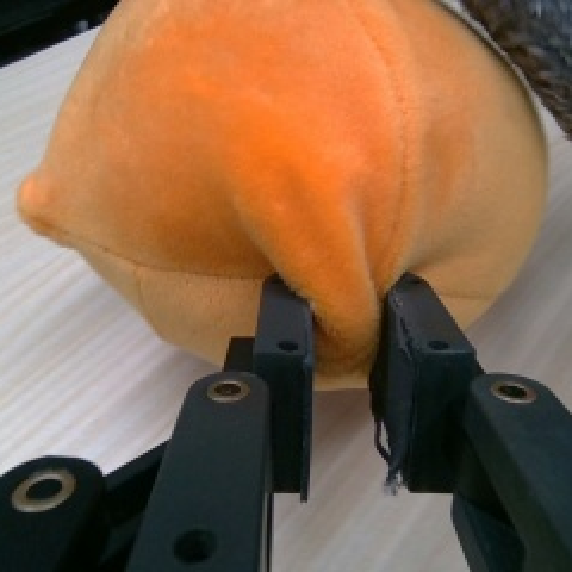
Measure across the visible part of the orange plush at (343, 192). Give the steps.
Real span ≈ 10.2 cm
Opposite edges: (84, 63), (510, 276)
Apparent span = √((510 - 84)² + (276 - 63)²) = 476 px
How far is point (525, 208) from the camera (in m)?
0.112
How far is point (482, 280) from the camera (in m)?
0.117
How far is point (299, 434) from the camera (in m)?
0.078
